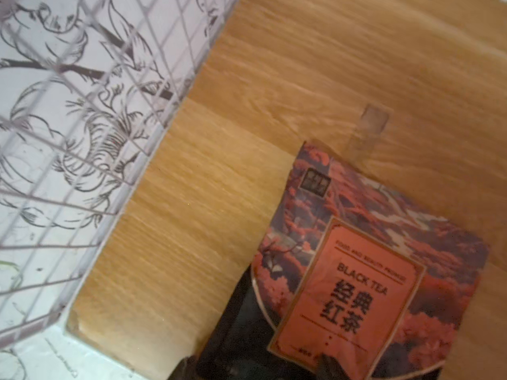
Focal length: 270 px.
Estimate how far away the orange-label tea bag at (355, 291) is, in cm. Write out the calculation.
Actual size ≈ 4.2 cm
Edge pixels: (325, 353), (380, 242)
Apparent size = sqrt((380 - 325)^2 + (353 - 242)^2) = 124 px
Distance = focal length * actual size / apparent size = 270 * 4.2 / 124 = 9.1 cm
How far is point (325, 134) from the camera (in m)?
0.10
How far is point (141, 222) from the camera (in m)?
0.10
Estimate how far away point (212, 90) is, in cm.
10.7
